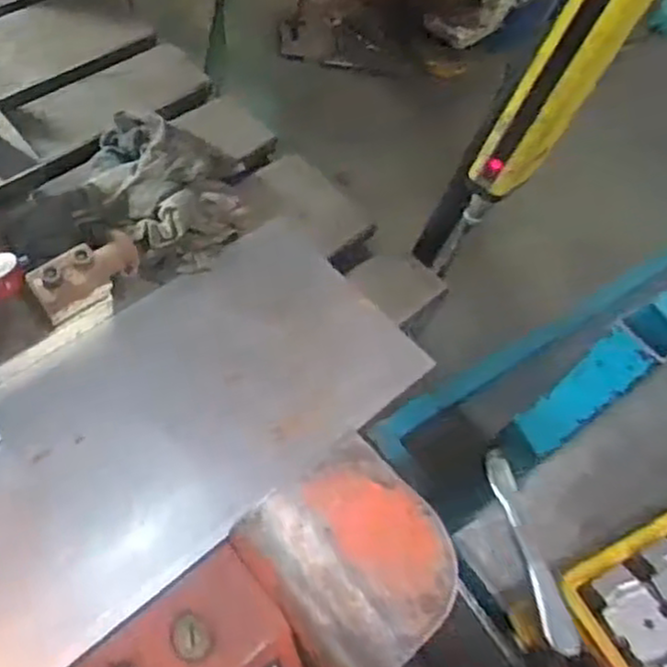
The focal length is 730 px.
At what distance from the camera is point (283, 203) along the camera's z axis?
0.742 metres

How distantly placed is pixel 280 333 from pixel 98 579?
0.245 meters

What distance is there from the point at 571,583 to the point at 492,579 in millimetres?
119

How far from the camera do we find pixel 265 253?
2.252 feet

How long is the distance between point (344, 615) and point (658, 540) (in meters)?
0.385

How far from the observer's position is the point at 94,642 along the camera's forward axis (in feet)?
1.663

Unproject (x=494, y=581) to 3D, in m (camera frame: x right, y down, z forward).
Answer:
(0.149, 0.246, 0.880)

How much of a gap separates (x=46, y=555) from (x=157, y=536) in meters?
0.084

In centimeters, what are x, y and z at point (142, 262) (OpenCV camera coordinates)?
(-17.2, -6.4, 63.5)

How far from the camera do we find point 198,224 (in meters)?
0.642

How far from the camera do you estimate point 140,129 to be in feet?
2.252

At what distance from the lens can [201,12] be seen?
240.5cm

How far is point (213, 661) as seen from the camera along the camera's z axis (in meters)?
0.528

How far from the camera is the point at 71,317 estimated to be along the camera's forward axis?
22.39 inches

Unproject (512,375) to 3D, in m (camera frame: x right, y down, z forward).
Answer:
(0.260, 0.052, 1.295)

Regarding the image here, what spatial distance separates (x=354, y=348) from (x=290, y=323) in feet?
0.189

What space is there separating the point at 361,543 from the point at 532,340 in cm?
73.7

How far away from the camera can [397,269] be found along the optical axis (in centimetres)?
73.8
